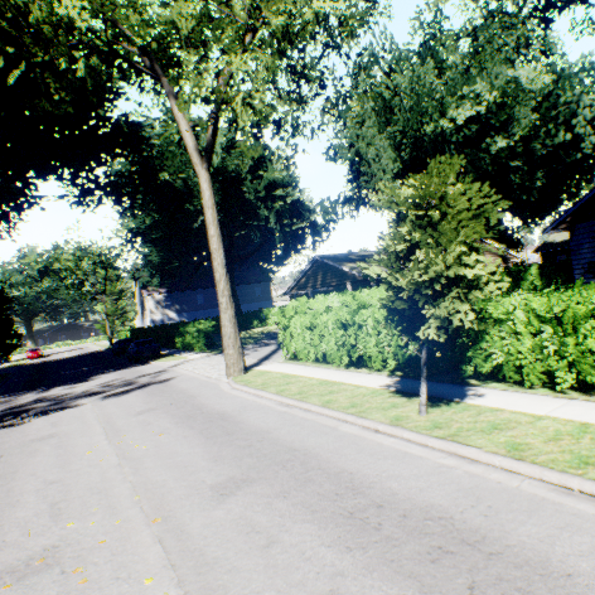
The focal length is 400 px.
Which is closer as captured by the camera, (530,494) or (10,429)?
(530,494)

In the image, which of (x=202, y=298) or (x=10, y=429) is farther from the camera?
(x=202, y=298)

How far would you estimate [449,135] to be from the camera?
26967 mm

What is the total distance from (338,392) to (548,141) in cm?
2861

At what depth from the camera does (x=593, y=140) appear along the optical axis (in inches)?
1151

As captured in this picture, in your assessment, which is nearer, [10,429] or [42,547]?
[42,547]

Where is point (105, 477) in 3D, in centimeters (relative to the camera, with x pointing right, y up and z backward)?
(-376, -356, -830)

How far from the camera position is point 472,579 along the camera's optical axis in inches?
146

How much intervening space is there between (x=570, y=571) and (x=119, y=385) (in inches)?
822

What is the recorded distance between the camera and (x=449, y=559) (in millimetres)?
4048

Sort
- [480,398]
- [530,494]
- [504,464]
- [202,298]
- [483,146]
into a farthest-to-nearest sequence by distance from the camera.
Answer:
[202,298], [483,146], [480,398], [504,464], [530,494]

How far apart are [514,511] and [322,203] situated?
52.1 metres

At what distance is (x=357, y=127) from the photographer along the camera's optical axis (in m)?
34.9

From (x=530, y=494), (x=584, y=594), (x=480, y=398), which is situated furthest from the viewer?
(x=480, y=398)

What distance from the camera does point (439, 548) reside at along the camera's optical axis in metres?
4.24

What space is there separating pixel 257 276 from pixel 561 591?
228ft

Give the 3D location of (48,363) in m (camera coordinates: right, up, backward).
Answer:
(-26.89, -7.25, -46.52)

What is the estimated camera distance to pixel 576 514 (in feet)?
14.2

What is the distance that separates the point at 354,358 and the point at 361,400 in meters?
4.20

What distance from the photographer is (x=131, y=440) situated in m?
10.6

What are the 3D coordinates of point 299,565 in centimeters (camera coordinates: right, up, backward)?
(3, -297, -443)

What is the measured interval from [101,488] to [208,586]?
4287 mm

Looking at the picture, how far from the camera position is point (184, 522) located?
5883 mm
